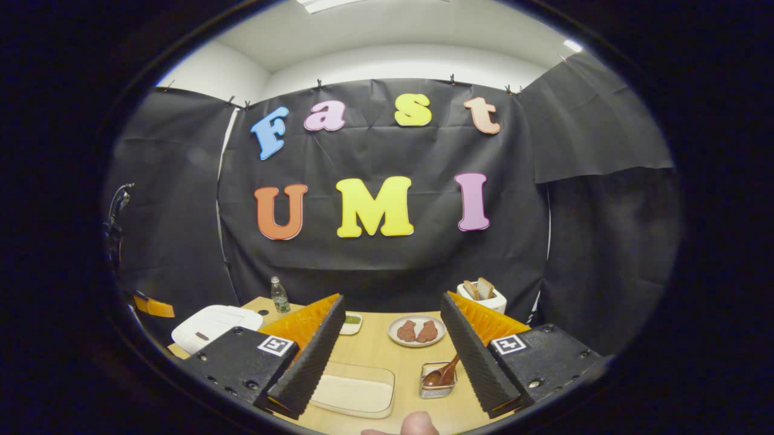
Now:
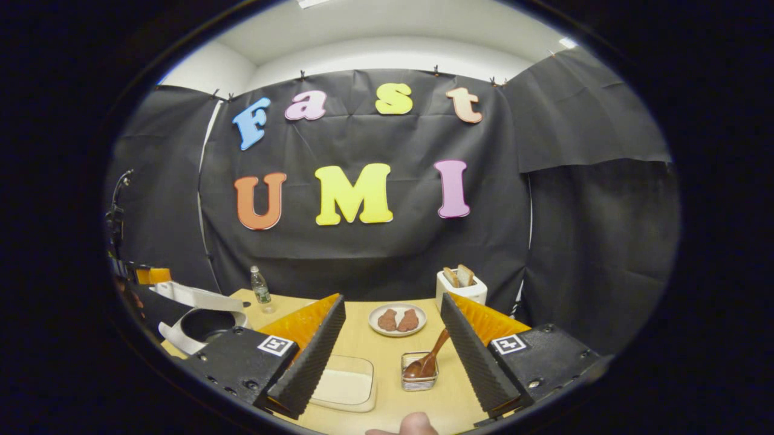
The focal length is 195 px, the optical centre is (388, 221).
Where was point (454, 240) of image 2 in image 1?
[474, 253]
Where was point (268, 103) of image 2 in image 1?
[286, 112]
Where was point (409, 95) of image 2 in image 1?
[427, 106]
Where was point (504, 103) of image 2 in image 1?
[521, 112]
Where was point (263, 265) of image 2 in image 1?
[283, 275]
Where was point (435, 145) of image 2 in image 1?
[455, 158]
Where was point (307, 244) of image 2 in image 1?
[328, 256]
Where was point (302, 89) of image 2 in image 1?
[320, 99]
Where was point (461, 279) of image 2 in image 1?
[481, 292]
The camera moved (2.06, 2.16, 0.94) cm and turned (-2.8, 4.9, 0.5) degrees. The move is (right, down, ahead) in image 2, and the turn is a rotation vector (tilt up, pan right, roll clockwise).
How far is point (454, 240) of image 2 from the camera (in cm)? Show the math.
Same point in image 1: (474, 253)
Lens distortion: small
With the camera's turn undone = (474, 253) rotated by (2.8, -4.9, -0.5) degrees = (454, 242)
Parallax in y = 242 - 240 = 2 px, too small to triangulate
Estimated depth ~ 88.3 cm
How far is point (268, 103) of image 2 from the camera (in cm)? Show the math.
Same point in image 1: (286, 112)
Lens distortion: too large to triangulate
Estimated depth ~ 73.5 cm
